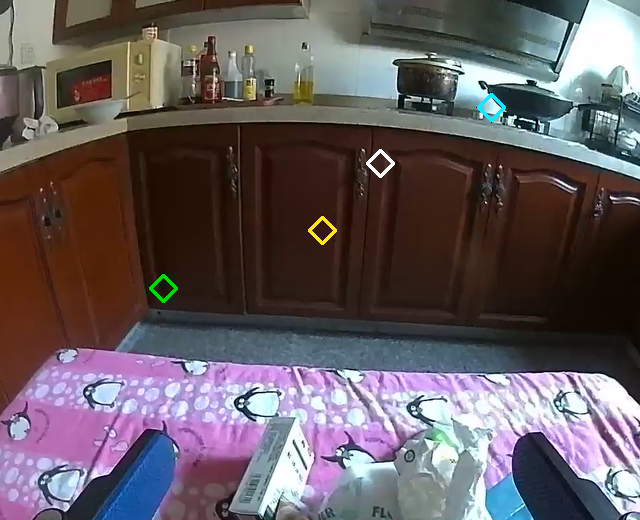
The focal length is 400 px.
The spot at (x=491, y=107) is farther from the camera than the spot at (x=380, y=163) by 38 centimeters.
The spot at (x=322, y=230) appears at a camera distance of 131 centimeters.
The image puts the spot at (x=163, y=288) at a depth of 142 centimeters.
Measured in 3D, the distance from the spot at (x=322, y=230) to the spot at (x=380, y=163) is 28 centimeters.
